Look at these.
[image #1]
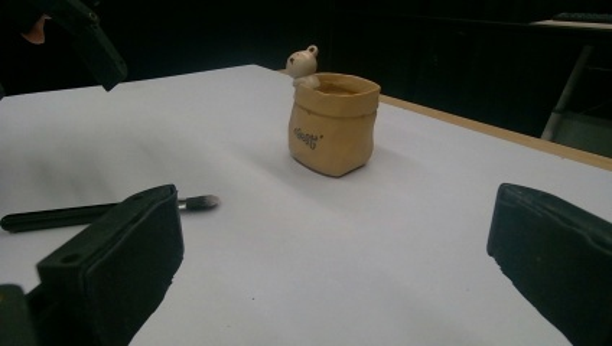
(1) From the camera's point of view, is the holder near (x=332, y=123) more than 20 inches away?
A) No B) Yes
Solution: A
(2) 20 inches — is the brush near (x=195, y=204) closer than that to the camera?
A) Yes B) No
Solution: A
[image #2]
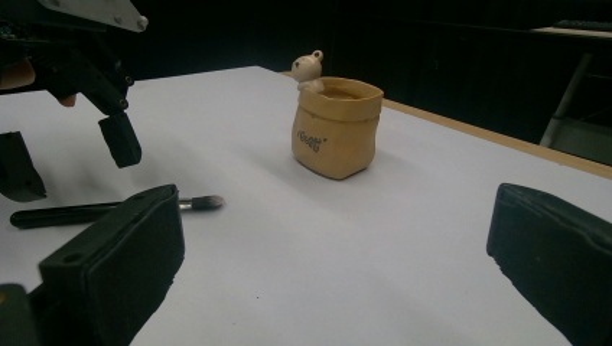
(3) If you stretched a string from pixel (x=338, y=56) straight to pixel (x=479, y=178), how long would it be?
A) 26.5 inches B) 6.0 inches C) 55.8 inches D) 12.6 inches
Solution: C
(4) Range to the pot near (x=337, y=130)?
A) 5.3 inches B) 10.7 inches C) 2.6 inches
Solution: B
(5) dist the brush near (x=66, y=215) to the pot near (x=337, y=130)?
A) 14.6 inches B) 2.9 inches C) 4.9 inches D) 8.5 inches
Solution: D
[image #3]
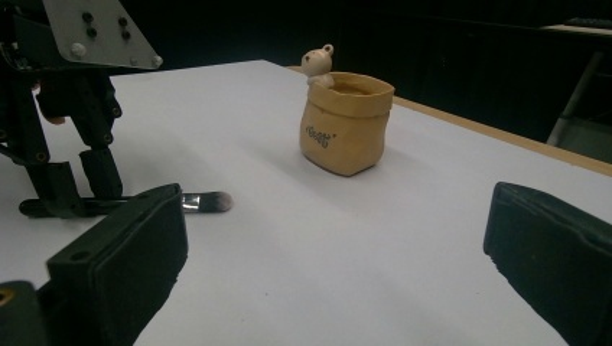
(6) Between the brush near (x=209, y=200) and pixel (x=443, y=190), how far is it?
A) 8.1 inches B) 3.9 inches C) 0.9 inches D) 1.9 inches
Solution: A
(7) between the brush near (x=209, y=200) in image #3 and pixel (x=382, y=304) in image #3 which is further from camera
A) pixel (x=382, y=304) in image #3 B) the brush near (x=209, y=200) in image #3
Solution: B
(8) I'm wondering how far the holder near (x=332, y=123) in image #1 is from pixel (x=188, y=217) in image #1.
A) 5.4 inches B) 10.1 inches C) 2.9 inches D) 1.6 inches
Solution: A
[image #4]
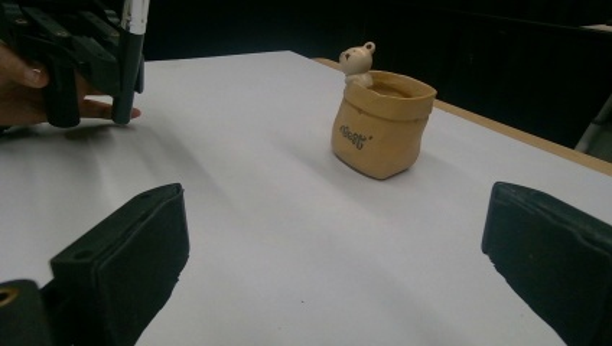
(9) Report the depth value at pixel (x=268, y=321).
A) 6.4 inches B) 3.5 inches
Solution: A
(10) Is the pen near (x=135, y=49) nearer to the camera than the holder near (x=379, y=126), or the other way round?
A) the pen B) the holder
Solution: A
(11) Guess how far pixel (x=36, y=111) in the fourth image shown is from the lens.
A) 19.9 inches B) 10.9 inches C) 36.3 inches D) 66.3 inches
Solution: B
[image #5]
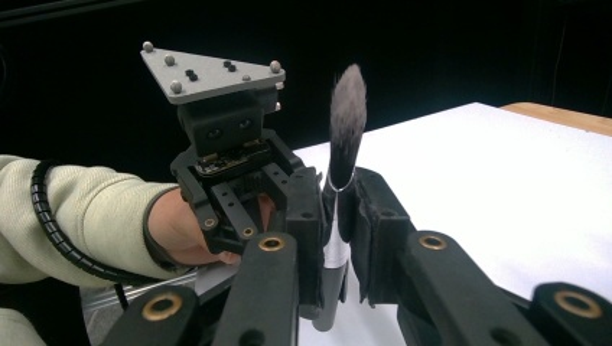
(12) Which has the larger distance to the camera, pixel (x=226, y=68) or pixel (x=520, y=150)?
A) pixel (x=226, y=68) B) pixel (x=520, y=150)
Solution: B
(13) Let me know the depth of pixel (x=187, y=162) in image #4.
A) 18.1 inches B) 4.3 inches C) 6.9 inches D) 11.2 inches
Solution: D
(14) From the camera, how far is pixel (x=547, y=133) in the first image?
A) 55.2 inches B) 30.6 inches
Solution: A
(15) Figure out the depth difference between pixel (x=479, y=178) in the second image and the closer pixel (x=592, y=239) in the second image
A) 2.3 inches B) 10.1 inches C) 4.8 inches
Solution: B
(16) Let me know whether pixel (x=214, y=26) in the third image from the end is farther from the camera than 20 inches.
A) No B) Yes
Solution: B
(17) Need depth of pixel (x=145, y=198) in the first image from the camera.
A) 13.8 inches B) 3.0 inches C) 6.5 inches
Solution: B
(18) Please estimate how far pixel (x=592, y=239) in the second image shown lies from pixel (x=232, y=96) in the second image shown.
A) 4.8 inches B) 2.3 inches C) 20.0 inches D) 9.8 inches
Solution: C
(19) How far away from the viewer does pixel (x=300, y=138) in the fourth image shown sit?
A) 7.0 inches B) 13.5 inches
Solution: B
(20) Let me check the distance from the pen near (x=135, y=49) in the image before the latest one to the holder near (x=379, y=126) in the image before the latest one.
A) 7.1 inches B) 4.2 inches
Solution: A
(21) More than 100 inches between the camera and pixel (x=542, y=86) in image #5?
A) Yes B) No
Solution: B
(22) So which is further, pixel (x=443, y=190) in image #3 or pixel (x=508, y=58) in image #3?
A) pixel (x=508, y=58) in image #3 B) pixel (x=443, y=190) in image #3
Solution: A
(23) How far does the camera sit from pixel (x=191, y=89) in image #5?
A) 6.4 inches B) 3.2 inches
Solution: A
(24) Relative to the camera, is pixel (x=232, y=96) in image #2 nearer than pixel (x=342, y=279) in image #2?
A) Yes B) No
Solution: B
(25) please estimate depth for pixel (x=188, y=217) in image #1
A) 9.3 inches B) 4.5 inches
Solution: A
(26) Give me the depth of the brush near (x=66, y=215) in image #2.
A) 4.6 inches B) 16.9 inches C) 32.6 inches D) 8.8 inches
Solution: D
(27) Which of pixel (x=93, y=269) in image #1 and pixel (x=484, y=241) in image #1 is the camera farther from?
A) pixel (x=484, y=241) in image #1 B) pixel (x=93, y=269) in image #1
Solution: A
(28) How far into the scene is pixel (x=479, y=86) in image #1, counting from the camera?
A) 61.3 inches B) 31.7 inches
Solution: A
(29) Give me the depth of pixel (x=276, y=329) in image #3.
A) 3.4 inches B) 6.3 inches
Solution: B
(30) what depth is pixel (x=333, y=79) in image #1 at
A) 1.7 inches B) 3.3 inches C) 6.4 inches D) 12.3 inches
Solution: D
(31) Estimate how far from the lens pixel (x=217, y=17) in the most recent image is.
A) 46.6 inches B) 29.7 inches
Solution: B
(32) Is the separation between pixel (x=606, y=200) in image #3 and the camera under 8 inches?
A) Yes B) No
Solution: B
